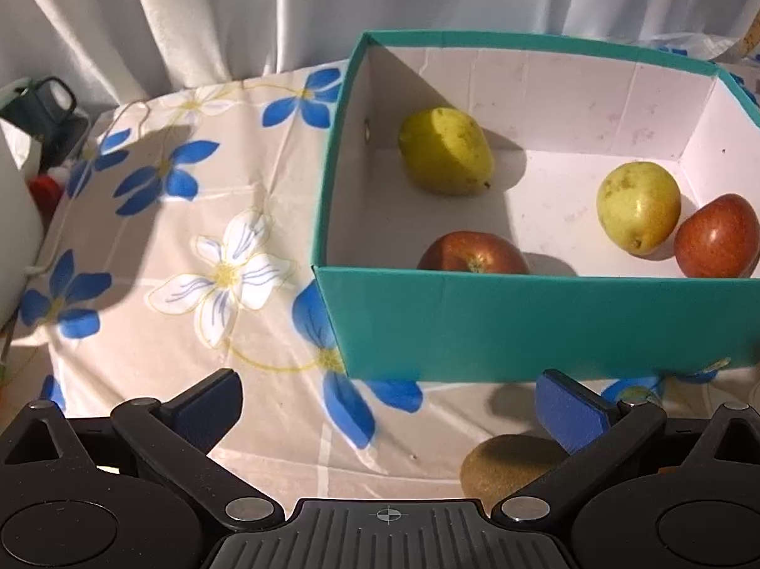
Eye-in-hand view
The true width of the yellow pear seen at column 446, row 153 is 6 centimeters.
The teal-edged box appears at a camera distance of 34 centimeters.
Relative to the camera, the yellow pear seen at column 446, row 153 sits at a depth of 31 centimeters.
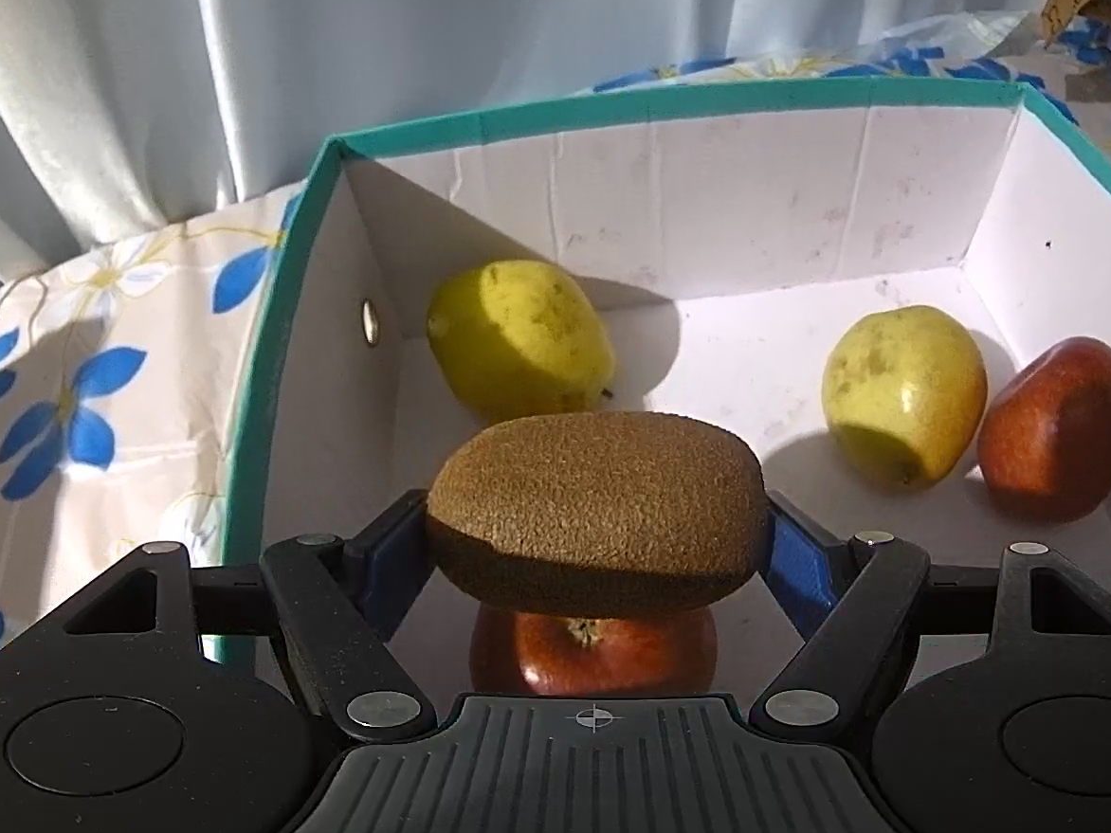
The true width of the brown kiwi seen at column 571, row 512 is 4 centimeters.
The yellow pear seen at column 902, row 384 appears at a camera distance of 22 centimeters.
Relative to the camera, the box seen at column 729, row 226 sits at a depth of 29 centimeters.
